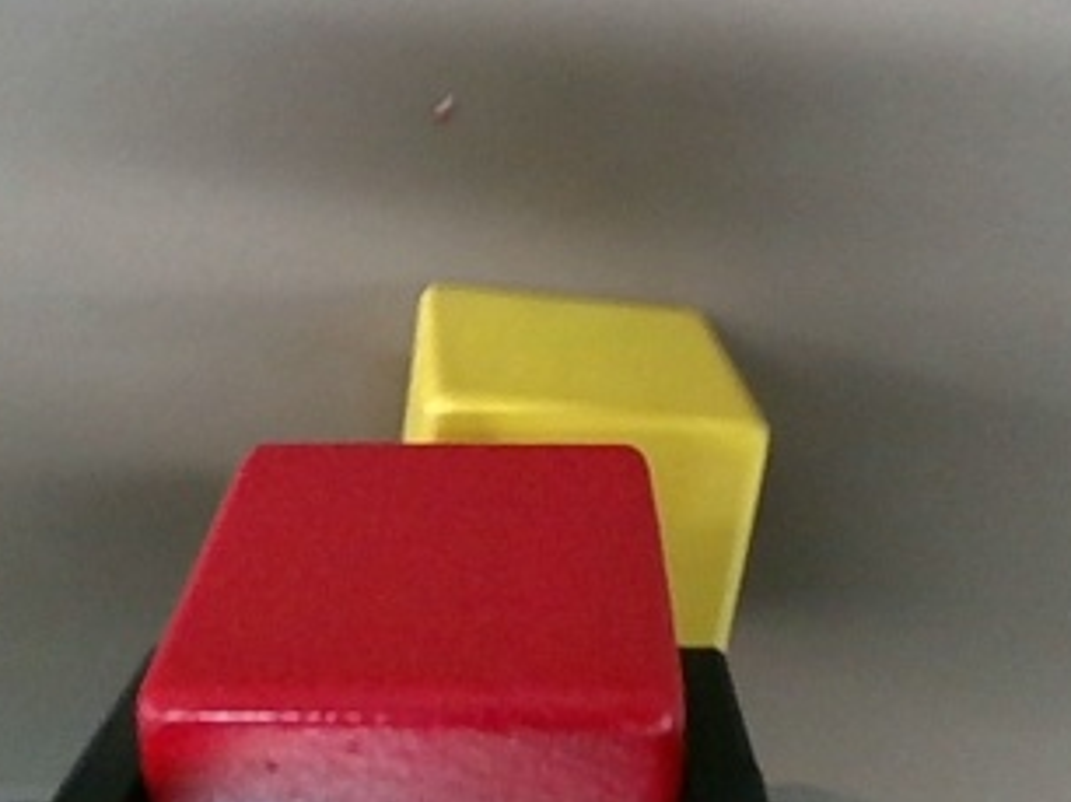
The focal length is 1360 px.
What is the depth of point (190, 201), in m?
0.221
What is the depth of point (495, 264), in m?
0.228
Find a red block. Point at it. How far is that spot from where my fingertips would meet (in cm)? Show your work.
Where the fingertips would meet: pixel (433, 720), depth ≈ 16.4 cm
Red block: pixel (411, 698), depth ≈ 12.2 cm
Ahead = object depth − fingertip depth = 12.2 − 16.4 = -4.2 cm
Right of the fingertips ≈ 0.1 cm
Down from the fingertips ≈ -1.8 cm
Total distance = √(ahead² + right² + down²) = √((-4.2)² + 0.1² + (-1.8)²) = 4.6 cm
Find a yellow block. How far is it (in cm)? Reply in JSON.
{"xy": [512, 365], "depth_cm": 19.9}
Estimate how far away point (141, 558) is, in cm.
23.8
